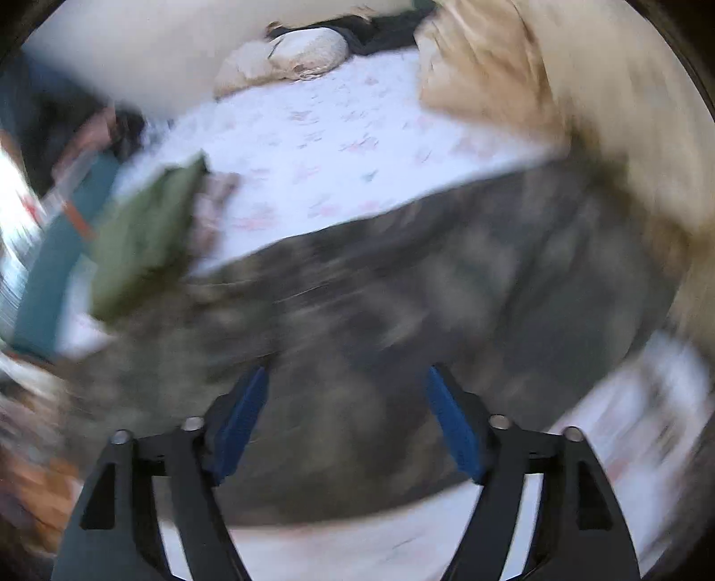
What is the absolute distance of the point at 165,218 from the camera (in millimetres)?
270

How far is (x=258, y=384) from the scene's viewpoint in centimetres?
10.2

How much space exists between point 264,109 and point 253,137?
0.154 m

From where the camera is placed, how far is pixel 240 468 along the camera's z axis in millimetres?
186

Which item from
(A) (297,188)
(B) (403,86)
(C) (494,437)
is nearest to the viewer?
(C) (494,437)

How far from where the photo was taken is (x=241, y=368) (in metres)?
0.237

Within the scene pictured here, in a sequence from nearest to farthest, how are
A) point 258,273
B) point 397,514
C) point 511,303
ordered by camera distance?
1. point 397,514
2. point 511,303
3. point 258,273

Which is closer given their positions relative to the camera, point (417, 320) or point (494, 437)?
point (494, 437)

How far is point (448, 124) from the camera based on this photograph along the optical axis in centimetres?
31.4

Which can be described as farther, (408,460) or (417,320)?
(417,320)

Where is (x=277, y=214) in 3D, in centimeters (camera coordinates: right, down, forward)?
(-8.5, -10.0, 31.5)

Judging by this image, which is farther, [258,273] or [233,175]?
[233,175]

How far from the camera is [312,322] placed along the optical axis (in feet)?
0.757

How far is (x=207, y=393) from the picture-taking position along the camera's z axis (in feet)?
0.784

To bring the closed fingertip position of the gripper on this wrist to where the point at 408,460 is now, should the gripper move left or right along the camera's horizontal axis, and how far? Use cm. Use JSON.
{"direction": "right", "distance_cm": 3.9}

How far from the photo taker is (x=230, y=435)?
7.1 cm

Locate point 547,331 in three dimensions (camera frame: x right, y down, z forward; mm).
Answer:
(153, 27, 170)

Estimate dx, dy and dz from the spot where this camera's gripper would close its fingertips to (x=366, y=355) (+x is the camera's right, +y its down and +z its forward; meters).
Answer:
(0.012, 0.006, 0.070)

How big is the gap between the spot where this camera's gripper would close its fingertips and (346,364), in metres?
0.072

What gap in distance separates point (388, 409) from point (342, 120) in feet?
1.388

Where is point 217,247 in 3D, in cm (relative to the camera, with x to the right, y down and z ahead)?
(-16.8, -6.3, 32.3)

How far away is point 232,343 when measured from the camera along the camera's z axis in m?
0.249

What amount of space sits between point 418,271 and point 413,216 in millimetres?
64

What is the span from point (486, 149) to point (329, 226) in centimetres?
22.3

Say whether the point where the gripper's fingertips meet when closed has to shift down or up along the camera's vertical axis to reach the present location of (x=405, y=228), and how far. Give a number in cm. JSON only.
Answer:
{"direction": "up", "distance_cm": 10.1}

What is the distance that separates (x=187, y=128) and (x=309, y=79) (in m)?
0.476

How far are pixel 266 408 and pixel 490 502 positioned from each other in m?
0.196
